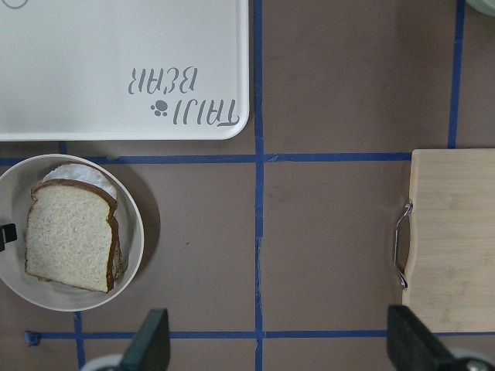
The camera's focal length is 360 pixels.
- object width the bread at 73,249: 10cm
